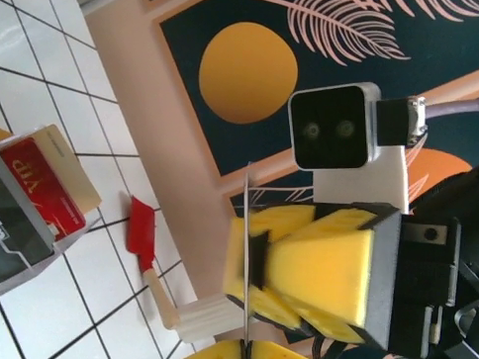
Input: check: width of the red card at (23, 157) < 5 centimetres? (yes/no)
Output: Yes.
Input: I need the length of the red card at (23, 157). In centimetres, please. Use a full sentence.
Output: Judging from the image, the red card at (23, 157) is about 8.7 centimetres long.
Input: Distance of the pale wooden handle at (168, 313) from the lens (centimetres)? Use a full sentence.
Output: The estimated depth of the pale wooden handle at (168, 313) from the camera is 51.7 centimetres.
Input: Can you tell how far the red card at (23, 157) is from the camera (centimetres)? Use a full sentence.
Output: The estimated depth of the red card at (23, 157) from the camera is 32.0 centimetres.
